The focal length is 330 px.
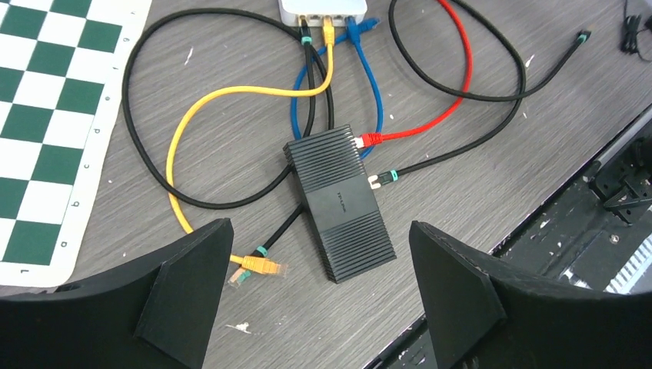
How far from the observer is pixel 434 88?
1.368ft

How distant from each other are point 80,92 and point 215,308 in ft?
1.066

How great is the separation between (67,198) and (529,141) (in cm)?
51.9

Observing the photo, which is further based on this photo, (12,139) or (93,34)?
(93,34)

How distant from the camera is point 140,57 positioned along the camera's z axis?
1.174 ft

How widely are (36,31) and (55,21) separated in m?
0.021

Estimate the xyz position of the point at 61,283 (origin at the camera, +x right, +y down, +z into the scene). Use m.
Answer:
(-0.232, 0.086, 0.287)

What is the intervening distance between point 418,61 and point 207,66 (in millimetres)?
259

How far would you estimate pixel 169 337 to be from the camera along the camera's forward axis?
90 mm

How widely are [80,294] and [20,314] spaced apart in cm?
1.9

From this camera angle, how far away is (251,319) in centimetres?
30.8

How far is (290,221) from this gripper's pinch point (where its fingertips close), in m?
0.188

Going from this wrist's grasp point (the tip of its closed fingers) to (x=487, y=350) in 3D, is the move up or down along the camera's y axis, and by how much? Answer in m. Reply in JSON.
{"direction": "down", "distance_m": 0.021}

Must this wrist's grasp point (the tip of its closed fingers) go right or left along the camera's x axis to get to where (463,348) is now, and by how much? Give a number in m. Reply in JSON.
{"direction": "right", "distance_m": 0.042}

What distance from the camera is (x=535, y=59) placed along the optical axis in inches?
18.22

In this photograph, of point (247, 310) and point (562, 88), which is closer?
point (247, 310)

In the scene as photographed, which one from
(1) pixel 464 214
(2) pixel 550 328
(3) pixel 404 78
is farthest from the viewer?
(3) pixel 404 78

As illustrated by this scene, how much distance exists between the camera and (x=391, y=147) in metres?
0.383

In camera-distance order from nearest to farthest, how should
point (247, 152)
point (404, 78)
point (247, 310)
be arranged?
point (247, 310) < point (247, 152) < point (404, 78)

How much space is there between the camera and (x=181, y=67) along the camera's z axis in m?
0.363

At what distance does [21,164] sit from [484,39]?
21.88 inches

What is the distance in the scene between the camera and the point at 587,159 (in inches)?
16.97

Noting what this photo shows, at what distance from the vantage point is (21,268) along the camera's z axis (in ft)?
0.934

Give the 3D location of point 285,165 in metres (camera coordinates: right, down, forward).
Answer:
(-0.043, -0.021, 0.355)

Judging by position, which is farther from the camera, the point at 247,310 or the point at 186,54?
the point at 186,54

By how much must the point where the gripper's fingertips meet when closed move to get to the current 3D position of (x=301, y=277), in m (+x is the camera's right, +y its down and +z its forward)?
(-0.021, 0.072, 0.177)

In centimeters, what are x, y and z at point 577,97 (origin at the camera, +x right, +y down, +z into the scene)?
(35.1, -12.3, 45.8)
